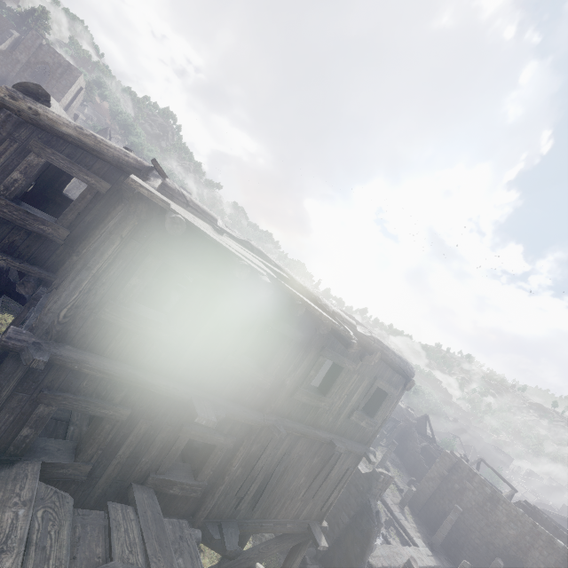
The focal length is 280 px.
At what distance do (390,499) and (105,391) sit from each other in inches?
1228

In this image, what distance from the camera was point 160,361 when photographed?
16.5 ft

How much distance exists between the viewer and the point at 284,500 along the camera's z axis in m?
7.78

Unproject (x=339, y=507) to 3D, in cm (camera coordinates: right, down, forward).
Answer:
(270, 1085, 1380)

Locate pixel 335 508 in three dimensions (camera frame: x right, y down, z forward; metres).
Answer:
(2.54, 10.99, 13.88)

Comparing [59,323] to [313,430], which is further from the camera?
[313,430]

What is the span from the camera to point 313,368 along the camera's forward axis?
687 cm

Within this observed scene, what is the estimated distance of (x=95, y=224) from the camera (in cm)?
594

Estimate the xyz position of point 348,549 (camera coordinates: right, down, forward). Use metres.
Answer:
(2.90, 11.99, 12.81)

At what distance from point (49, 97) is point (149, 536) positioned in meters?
7.65

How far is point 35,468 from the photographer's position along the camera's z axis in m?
4.26

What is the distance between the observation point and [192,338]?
5.23 metres

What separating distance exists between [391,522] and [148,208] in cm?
3035

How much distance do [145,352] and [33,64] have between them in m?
52.6

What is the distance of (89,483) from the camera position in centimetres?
500

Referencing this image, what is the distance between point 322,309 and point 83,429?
6.20 meters

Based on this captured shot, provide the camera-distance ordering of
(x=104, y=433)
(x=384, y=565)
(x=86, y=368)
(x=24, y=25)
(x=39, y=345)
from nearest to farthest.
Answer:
(x=39, y=345) < (x=86, y=368) < (x=104, y=433) < (x=384, y=565) < (x=24, y=25)

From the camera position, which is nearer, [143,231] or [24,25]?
[143,231]

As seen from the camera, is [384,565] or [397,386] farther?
[384,565]

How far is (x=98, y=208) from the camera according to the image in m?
5.90

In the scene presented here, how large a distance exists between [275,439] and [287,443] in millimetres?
471

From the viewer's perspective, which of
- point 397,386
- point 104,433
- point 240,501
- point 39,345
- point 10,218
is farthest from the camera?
point 397,386

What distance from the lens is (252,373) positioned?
5.99 metres
